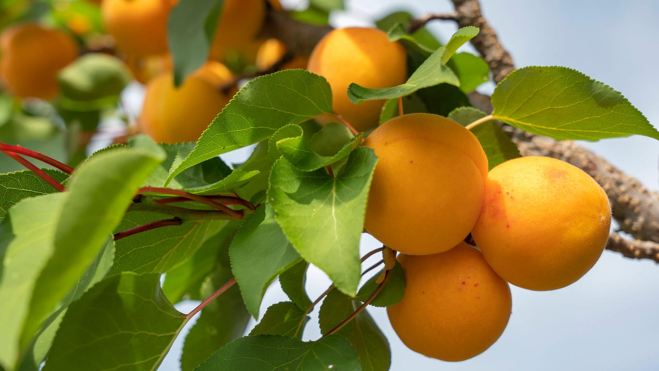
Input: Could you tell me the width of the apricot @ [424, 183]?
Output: 4.8 cm.
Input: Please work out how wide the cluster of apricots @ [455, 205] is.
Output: 7.9 cm.
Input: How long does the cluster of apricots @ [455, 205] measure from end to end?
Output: 11.8 cm.
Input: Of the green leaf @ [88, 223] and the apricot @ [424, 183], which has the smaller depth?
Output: The green leaf.
